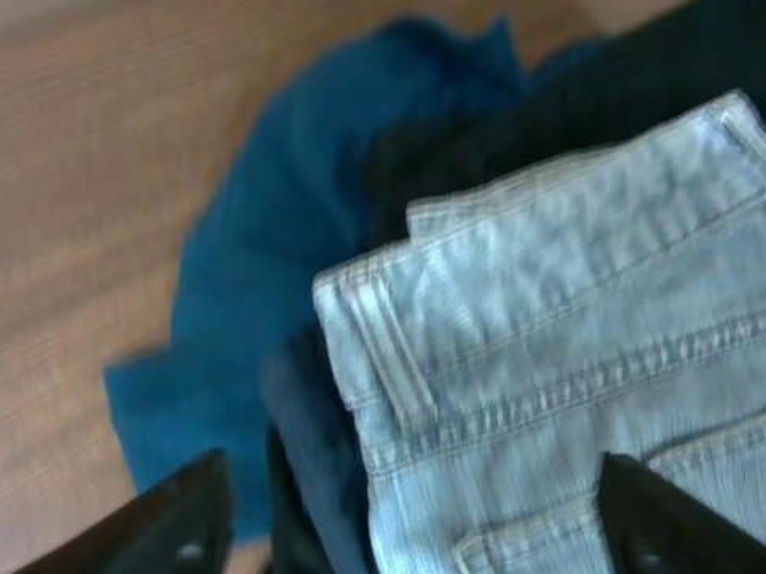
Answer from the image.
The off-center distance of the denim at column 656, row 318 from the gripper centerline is 7.8cm to the right.
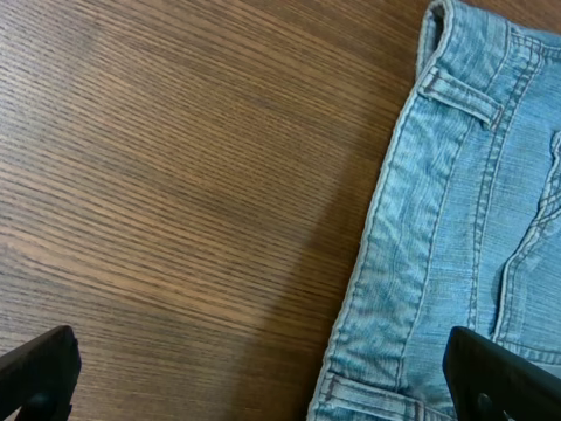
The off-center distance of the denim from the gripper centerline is 13.4cm to the right.
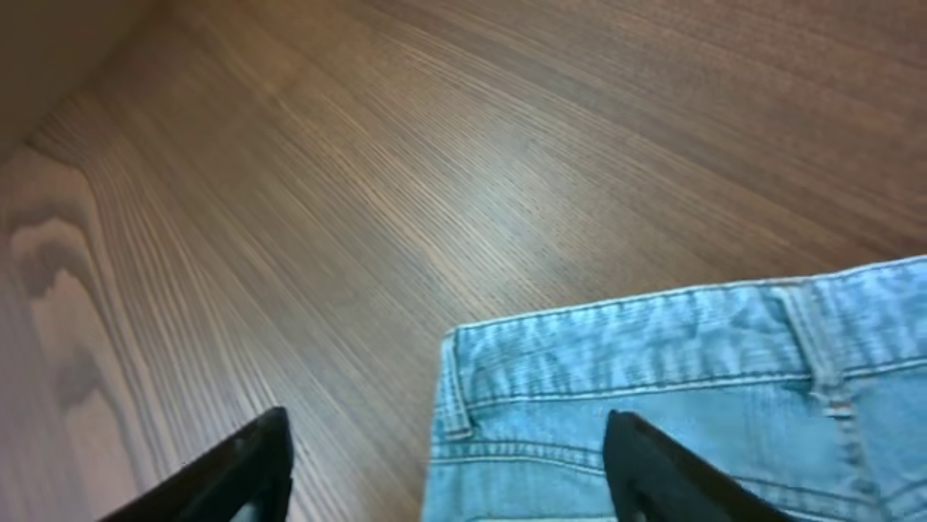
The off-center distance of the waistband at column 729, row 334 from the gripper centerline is 10.3cm to the right.
